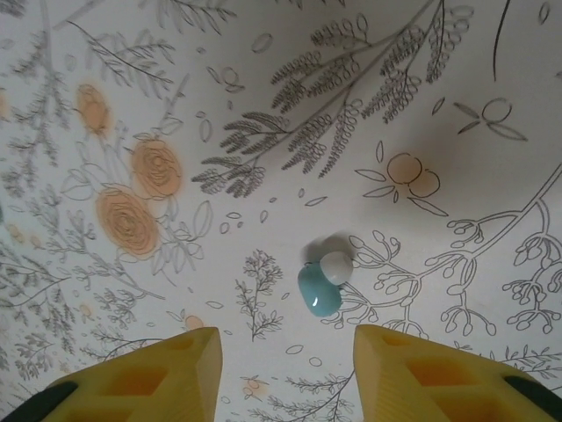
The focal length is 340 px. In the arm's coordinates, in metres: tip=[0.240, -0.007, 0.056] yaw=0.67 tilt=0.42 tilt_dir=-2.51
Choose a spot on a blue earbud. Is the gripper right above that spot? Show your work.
Blue earbud: at (318, 289)
Spot straight below the gripper: (329, 267)
Offset right in the picture ≈ -0.003 m
Offset up in the picture ≈ -0.008 m
Picture right, in the arm's axes = (cos(yaw), sin(yaw)) = (cos(0.67), sin(0.67)) = (0.784, 0.621)
Picture up, in the arm's axes = (-sin(yaw), cos(yaw)) = (-0.621, 0.784)
Move = offset right × picture right + offset up × picture up = -0.003 × (0.784, 0.621) + (-0.008) × (-0.621, 0.784) = (0.003, -0.008) m
Goal = tip + move = (0.240, -0.007) + (0.003, -0.008) = (0.243, -0.015) m
Distance to move = √(0.003² + (-0.008)²) = 0.009 m
Lined up (within 0.02 m)? 0.009 < 0.02, so yes
